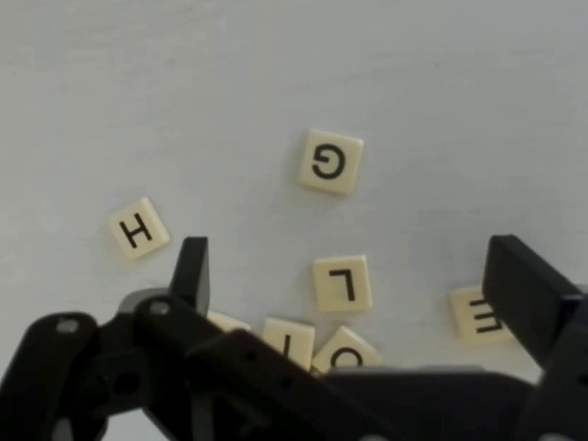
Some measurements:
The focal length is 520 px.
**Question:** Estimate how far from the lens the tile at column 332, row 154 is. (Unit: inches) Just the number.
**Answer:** 6.8

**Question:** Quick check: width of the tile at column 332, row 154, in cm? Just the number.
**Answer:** 1.9

